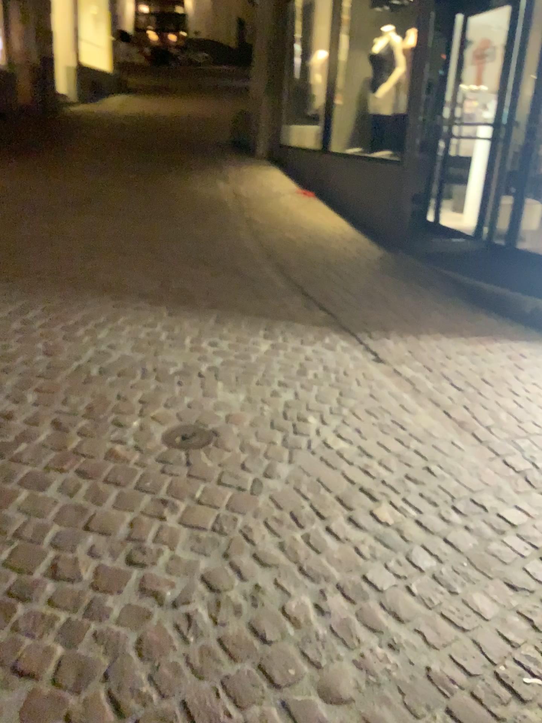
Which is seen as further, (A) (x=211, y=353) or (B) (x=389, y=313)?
(B) (x=389, y=313)

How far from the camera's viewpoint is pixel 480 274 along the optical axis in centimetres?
472

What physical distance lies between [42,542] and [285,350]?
1785mm

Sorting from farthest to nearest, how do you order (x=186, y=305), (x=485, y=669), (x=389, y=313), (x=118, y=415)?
(x=389, y=313) > (x=186, y=305) > (x=118, y=415) > (x=485, y=669)

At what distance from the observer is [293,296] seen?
4066 millimetres

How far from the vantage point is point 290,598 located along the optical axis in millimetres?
1664

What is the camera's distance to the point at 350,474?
2.27 metres

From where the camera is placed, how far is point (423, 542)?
198 centimetres

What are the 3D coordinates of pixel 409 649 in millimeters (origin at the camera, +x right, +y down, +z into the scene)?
(361, 767, 1572)

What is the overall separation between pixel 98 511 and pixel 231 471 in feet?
1.62

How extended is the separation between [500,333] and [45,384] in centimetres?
267

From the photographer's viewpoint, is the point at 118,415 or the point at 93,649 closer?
the point at 93,649

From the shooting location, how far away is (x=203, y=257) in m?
4.55

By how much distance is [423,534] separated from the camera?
79.5 inches

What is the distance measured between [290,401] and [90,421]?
0.88 metres

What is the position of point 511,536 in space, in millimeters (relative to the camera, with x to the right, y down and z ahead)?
(823, 625, 2072)

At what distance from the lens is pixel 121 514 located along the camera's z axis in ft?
6.11

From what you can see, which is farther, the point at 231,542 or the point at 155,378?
the point at 155,378

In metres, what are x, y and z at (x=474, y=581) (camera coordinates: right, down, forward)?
(0.62, 0.69, 1.85)

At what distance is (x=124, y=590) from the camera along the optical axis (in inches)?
62.7

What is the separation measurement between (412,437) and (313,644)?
1.23 meters

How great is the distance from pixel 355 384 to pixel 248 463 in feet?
3.12

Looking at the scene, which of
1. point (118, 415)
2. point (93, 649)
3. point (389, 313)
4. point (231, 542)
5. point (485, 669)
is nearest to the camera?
point (93, 649)
